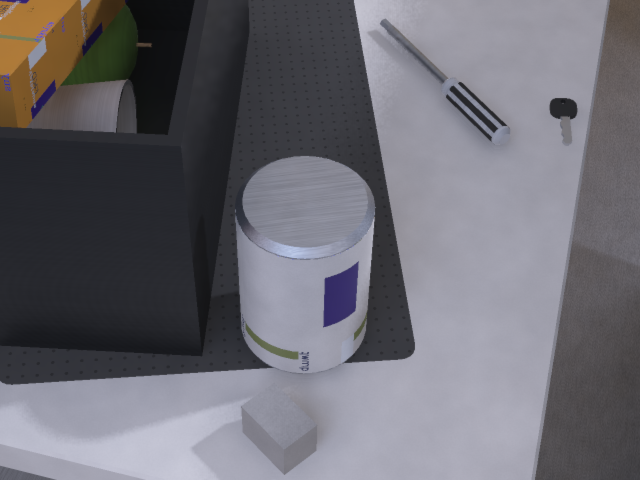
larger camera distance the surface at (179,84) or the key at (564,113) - The key at (564,113).
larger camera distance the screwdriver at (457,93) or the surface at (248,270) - The screwdriver at (457,93).
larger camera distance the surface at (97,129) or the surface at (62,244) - The surface at (97,129).
